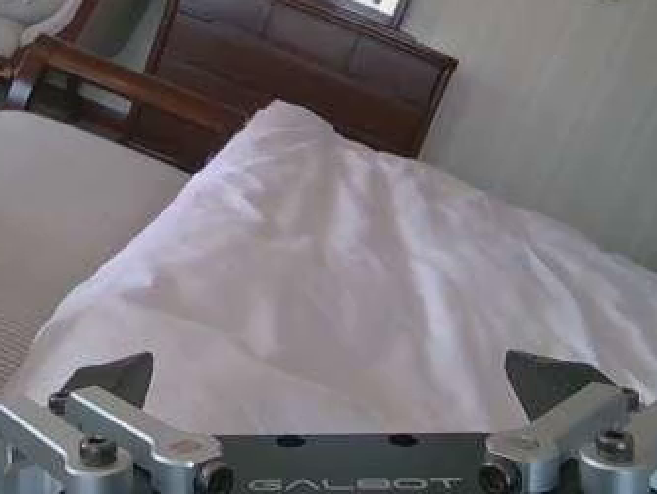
**Question:** Quick one: depth of the spot at pixel <542, 44>?
A) 6.40 m B) 3.46 m
**Answer:** B

**Question:** Find the depth of the spot at pixel <124, 171>.
A) 2.04 m B) 1.39 m C) 0.95 m
**Answer:** B

**Question:** what depth is the spot at pixel <14, 314> at
A) 0.78 m B) 0.52 m
**Answer:** A

**Question:** So how far away from us is the spot at pixel <226, 16> in this picture?
A) 5.25 m B) 9.27 m C) 2.97 m D) 16.38 m
**Answer:** C

**Question:** Give me the depth of the spot at pixel <334, 195>.
A) 3.35 m B) 1.04 m C) 1.87 m D) 0.58 m
**Answer:** B

**Question:** is the spot at pixel <234, 59> closer than 4.5 m to the camera
A) Yes B) No
**Answer:** A

**Question:** Could you work out the distance between the spot at pixel <14, 314> and the spot at pixel <334, 195>?
A) 0.44 m B) 0.07 m C) 0.13 m D) 0.24 m
**Answer:** A

**Question:** What's the spatial distance between the spot at pixel <620, 36> and the spot at pixel <234, 59>?
A) 2.79 m B) 1.74 m
**Answer:** B

